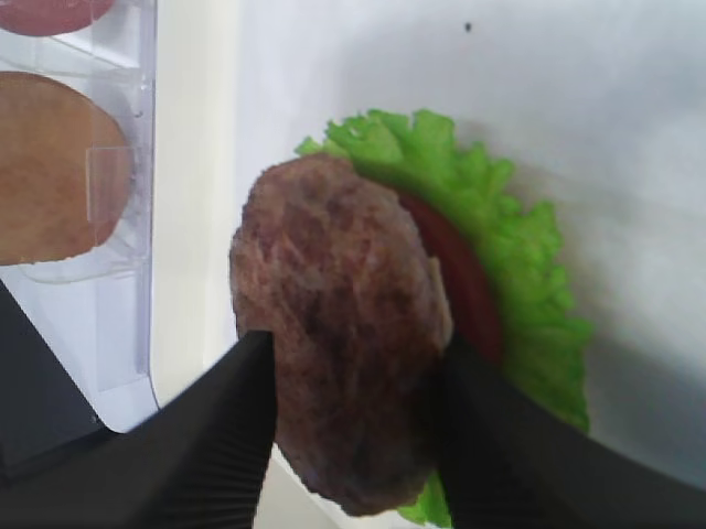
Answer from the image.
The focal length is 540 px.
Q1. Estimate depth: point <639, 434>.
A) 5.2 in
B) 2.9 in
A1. A) 5.2 in

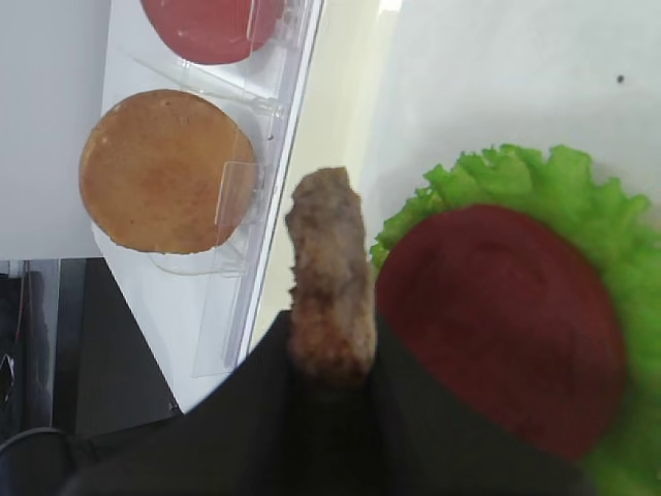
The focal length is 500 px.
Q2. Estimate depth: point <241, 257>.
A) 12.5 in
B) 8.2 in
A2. A) 12.5 in

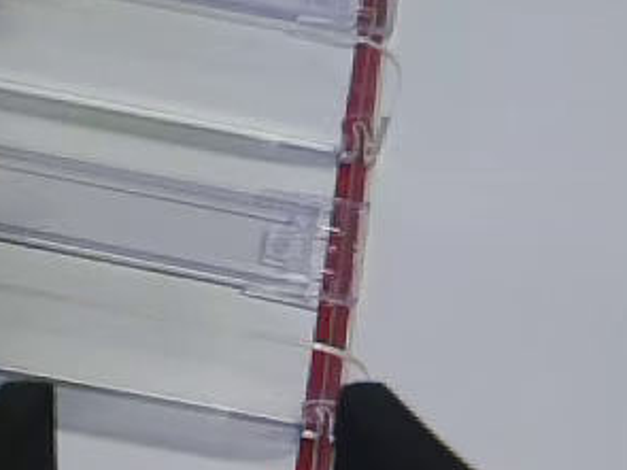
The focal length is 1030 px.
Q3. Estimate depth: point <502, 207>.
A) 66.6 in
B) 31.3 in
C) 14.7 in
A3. C) 14.7 in

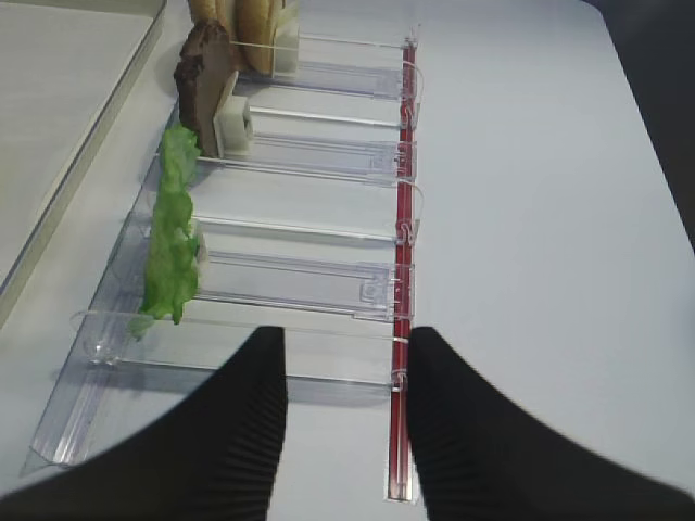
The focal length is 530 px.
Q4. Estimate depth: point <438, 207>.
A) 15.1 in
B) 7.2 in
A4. A) 15.1 in

